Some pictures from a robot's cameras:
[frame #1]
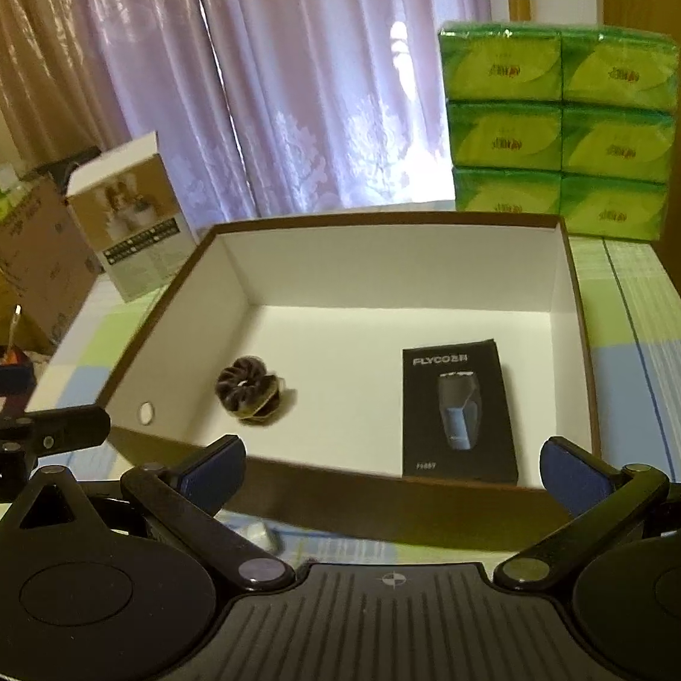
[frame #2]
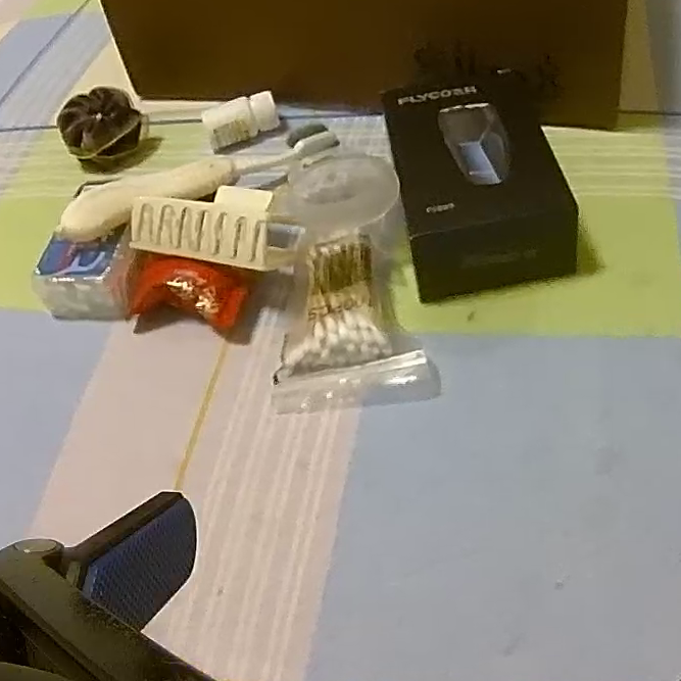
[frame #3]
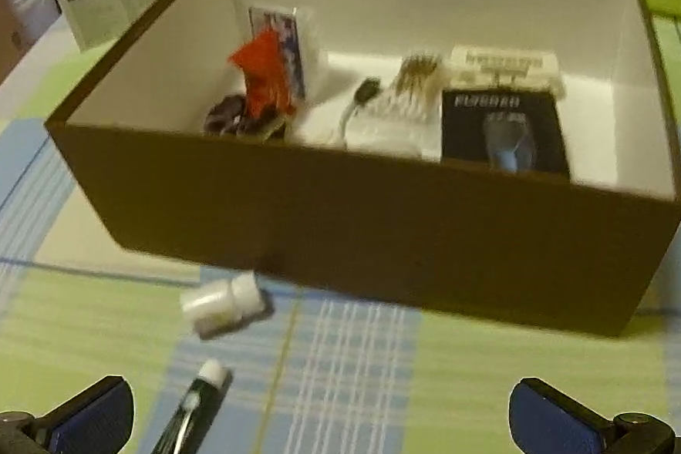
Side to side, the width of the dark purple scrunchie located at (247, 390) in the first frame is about 59 millimeters.
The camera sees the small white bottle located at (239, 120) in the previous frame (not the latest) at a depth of 460 millimeters.
